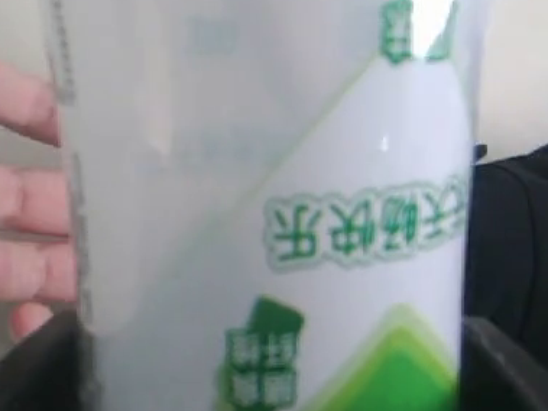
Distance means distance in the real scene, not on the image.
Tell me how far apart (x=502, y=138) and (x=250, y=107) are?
33.0cm

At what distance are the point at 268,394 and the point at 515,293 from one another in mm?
190

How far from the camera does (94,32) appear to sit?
0.261 ft

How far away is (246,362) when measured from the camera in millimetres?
83

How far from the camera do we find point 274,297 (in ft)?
0.270

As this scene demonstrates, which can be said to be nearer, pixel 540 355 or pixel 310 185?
pixel 310 185

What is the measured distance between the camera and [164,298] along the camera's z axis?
0.084m

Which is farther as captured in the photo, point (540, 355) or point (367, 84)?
point (540, 355)

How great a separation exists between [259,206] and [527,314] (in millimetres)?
202

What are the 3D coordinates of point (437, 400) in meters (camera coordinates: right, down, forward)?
(0.021, 0.025, 0.093)

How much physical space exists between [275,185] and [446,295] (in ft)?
0.097

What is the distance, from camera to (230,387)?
84 mm

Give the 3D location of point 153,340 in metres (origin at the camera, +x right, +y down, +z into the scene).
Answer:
(-0.014, 0.016, 0.085)

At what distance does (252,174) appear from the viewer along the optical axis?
0.080m

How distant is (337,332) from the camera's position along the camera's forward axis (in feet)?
0.276

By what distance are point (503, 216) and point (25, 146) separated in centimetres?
17.9

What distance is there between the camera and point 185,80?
0.078m

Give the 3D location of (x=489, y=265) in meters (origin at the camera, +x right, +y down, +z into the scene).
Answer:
(0.076, 0.021, 0.252)

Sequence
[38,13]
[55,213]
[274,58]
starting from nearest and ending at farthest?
[274,58], [55,213], [38,13]

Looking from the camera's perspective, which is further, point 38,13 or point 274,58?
point 38,13

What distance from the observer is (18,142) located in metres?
0.267

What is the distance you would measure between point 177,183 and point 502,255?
0.645 feet

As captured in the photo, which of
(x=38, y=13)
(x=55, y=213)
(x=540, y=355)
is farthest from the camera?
(x=38, y=13)
